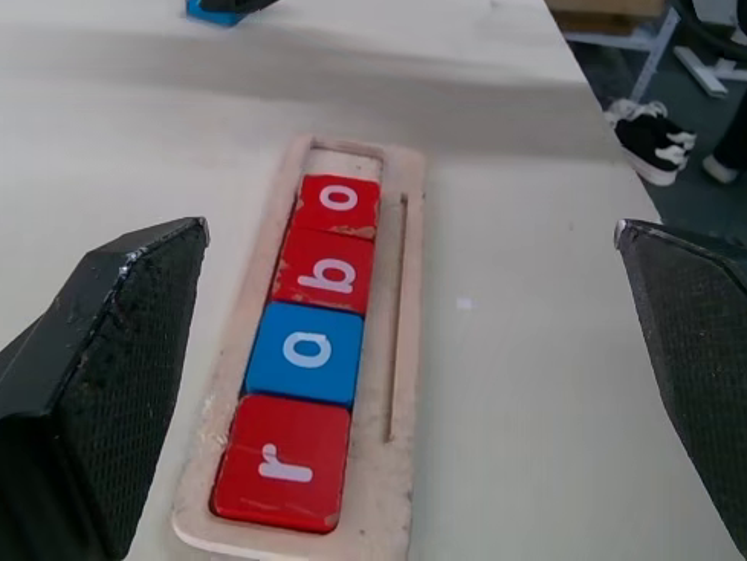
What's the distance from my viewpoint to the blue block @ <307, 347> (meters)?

I'd estimate 0.184 meters.

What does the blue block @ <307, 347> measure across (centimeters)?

Roughly 3.2 centimeters.

